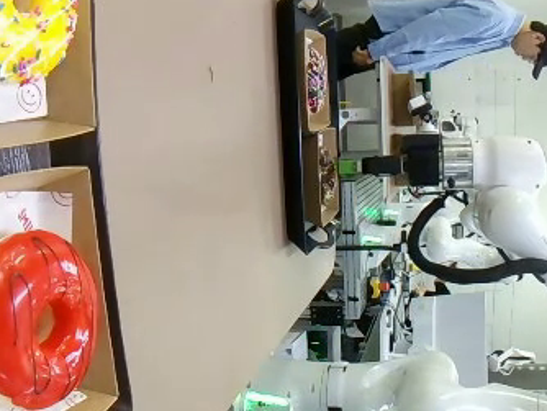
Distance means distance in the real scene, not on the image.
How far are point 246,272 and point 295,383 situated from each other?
17.15 inches

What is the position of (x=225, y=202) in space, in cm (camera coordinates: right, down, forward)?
(-5.2, -0.4, 63.8)

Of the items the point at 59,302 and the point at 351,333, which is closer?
the point at 59,302

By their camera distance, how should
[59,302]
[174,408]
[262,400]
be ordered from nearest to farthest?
[59,302] → [174,408] → [262,400]

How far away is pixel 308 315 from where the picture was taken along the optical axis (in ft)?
9.24

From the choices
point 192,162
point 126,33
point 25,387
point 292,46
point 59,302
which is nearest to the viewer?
point 25,387

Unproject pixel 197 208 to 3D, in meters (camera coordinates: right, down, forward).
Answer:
(-0.074, 0.002, 0.571)

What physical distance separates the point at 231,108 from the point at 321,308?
2.22 m

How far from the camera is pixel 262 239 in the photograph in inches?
30.08

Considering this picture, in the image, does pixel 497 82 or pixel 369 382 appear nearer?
pixel 369 382

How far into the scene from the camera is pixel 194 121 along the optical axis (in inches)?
22.43

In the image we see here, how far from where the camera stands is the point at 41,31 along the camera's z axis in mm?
278

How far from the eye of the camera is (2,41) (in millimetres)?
255

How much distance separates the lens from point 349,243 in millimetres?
2734

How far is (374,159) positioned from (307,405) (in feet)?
1.51

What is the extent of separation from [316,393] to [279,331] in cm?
28.2

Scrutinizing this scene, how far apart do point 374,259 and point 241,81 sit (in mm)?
2296

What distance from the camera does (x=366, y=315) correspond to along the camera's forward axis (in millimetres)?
2986

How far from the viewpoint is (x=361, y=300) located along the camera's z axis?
9.111 feet

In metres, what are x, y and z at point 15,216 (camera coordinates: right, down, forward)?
(-0.141, 0.003, 0.305)

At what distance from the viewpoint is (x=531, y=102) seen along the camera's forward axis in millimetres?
4528

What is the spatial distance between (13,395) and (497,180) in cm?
81.3

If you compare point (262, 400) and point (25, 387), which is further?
point (262, 400)
